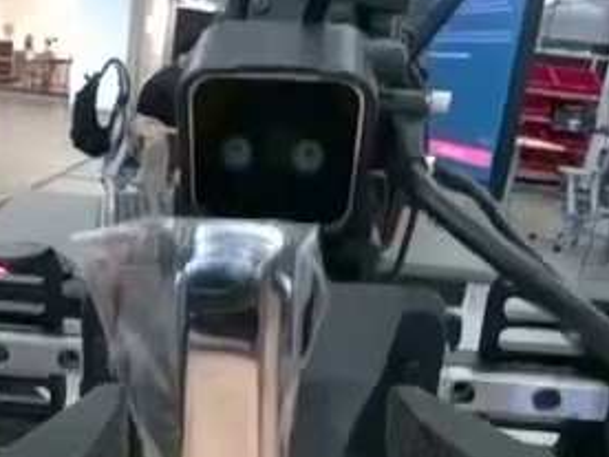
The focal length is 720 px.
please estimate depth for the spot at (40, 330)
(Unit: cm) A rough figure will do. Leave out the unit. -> 19
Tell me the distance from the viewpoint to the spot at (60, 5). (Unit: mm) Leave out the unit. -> 4972
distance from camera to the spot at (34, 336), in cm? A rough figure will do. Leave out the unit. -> 19
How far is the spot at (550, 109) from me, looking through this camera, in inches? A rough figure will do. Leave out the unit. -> 217
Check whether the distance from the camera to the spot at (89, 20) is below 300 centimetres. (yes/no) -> No
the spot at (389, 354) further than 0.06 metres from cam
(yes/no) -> Yes
